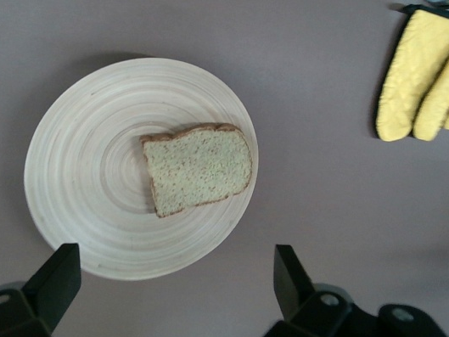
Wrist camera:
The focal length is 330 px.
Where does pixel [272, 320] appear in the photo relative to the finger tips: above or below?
below
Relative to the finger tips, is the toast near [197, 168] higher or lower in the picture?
higher
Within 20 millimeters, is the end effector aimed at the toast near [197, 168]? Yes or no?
yes
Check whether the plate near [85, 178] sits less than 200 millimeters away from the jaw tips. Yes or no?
no
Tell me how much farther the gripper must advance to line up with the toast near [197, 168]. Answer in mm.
282
